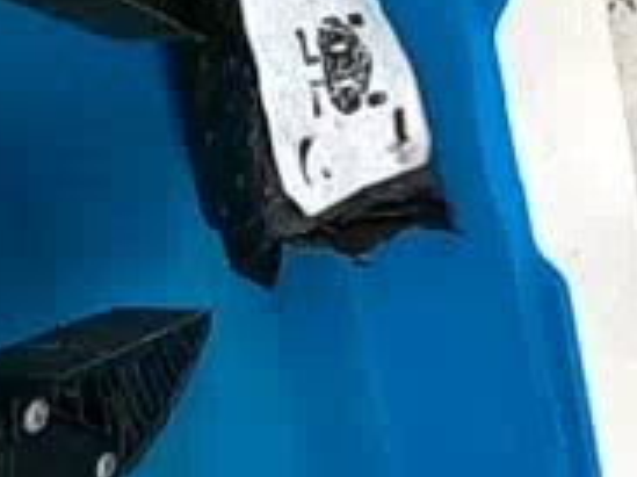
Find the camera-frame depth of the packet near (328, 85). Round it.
21 cm, roughly.
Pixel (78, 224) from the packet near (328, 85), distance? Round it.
It comes to 8 cm.
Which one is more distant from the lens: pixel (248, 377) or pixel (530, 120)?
Pixel (530, 120) is farther.
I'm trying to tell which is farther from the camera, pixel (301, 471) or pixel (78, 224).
Pixel (301, 471) is more distant.
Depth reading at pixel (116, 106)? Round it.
That's 23 cm.
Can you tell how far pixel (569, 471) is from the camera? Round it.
The camera is 25 cm from pixel (569, 471).
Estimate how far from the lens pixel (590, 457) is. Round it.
About 24 cm.
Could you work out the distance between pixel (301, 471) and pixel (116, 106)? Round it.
~14 cm
